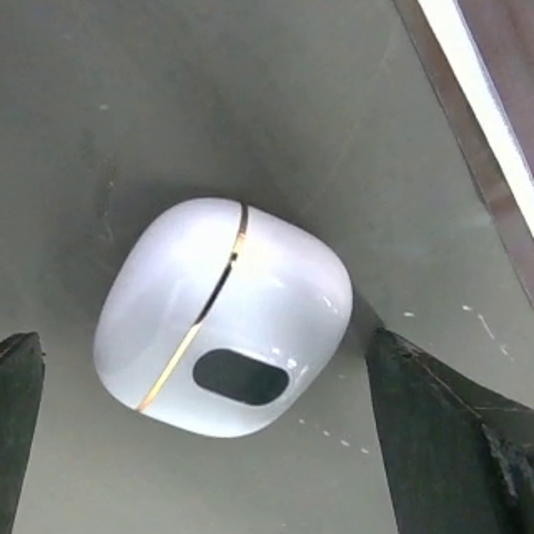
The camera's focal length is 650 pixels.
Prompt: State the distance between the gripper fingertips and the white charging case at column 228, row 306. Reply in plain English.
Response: Measured from the fingertips, the white charging case at column 228, row 306 is 33 millimeters away.

